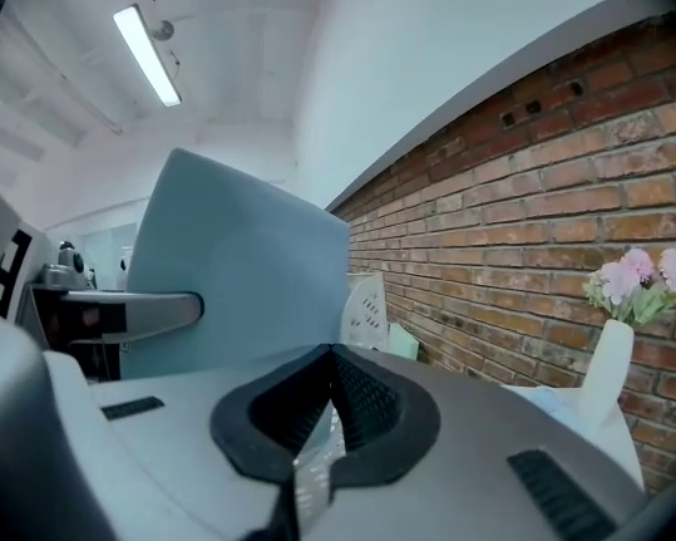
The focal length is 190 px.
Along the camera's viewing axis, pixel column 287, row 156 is 237.9 centimetres out.
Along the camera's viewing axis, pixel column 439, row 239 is 62.4 centimetres out.
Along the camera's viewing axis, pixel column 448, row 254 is 60.0 centimetres out.
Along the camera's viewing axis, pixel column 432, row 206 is 62.7 centimetres out.
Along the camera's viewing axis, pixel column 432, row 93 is 34.3 centimetres out.
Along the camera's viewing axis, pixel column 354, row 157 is 83.5 centimetres out.
